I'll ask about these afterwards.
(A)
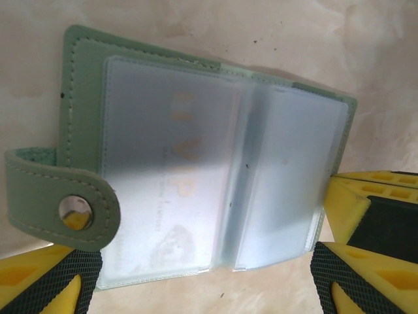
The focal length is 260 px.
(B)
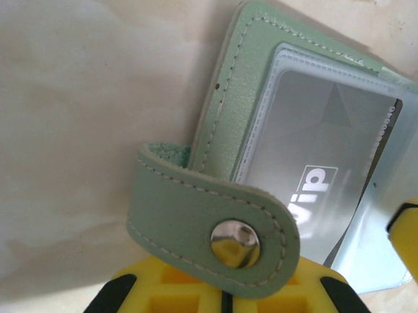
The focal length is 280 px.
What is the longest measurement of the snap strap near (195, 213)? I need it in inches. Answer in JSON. {"result_in": 1.6}
